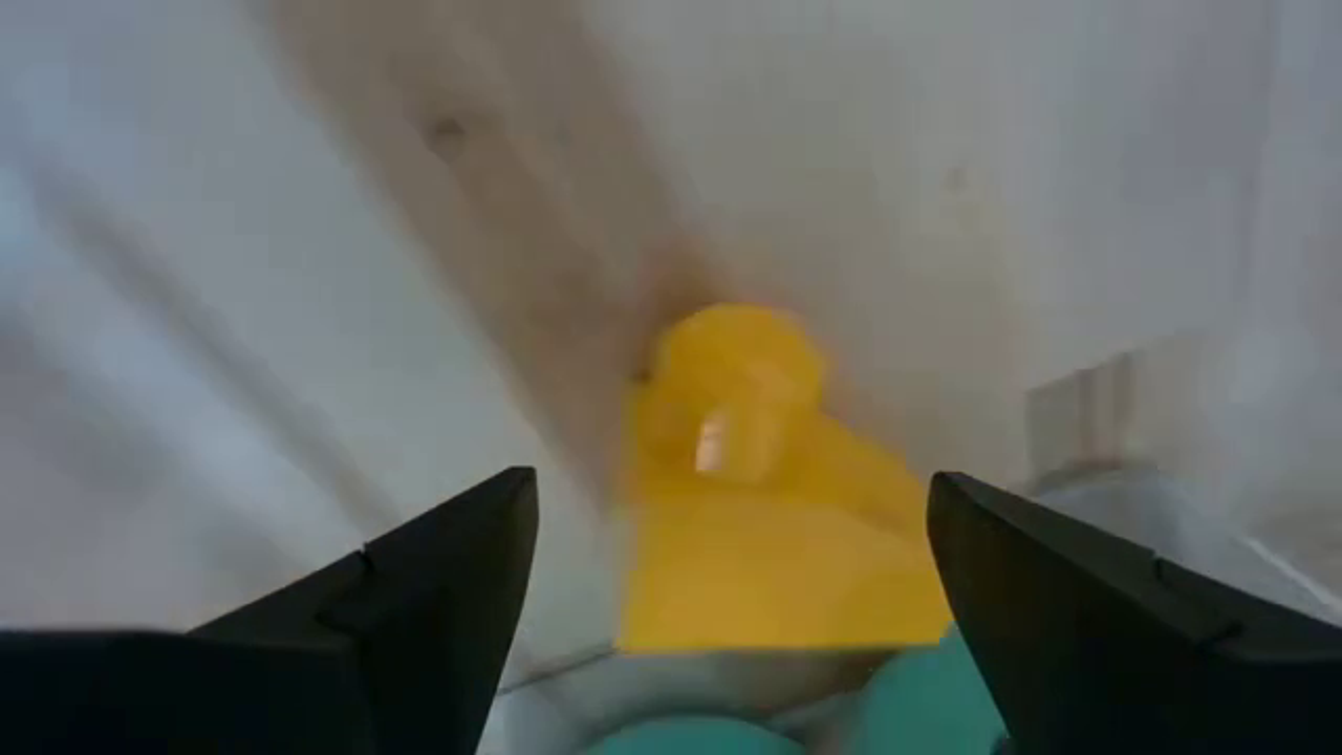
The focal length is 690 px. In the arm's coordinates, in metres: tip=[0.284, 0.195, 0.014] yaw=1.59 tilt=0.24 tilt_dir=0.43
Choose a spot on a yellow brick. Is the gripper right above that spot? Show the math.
Yellow brick: pixel (766, 504)
Spot straight below the gripper: (735, 496)
Error right in the image ~ 0.005 m
Error up in the image ~ -0.002 m
Image right, in the arm's axes = (cos(yaw), sin(yaw)) = (cos(1.59), sin(1.59)) = (-0.019, 1.000)
Image up, in the arm's axes = (-sin(yaw), cos(yaw)) = (-1.000, -0.019)
Move = error right * image right + error up * image up = 0.005 * (-0.019, 1.000) + (-0.002) * (-1.000, -0.019) = (0.002, 0.005) m
Goal = tip + move = (0.284, 0.195) + (0.002, 0.005) = (0.286, 0.200) m
Distance to move = sqrt(0.002**2 + 0.005**2) = 0.005 m
Lined up (within 0.02 m)? 0.005 < 0.02, so yes
